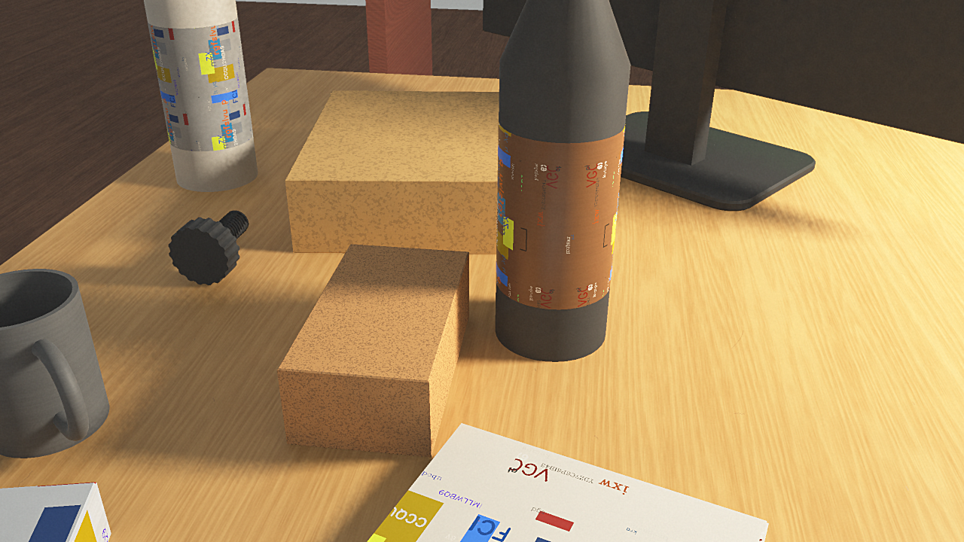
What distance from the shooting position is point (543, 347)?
0.54 m

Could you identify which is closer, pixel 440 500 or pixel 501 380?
pixel 440 500

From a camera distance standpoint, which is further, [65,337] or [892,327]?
[892,327]

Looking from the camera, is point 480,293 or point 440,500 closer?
point 440,500

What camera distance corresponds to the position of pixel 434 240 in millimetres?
672

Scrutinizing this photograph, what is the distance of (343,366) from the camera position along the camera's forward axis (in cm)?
45.2

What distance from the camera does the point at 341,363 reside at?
1.490 feet

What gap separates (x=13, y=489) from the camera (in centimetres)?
39.4

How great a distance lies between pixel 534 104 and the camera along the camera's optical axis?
0.47m

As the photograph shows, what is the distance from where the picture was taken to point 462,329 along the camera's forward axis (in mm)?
564

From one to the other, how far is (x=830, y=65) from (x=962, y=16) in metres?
0.11

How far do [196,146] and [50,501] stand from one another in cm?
43.8

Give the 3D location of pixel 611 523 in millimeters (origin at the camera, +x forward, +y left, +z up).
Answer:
(398, -61, -119)

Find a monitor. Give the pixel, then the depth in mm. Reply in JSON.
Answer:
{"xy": [779, 61], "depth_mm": 752}

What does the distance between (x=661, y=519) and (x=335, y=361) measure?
187 millimetres

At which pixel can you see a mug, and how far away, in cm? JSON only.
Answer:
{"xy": [40, 348], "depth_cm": 42.9}

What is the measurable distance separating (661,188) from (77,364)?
1.725 feet

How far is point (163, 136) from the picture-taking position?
2999mm

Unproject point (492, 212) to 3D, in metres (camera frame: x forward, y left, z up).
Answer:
(0.660, -0.008, 0.046)
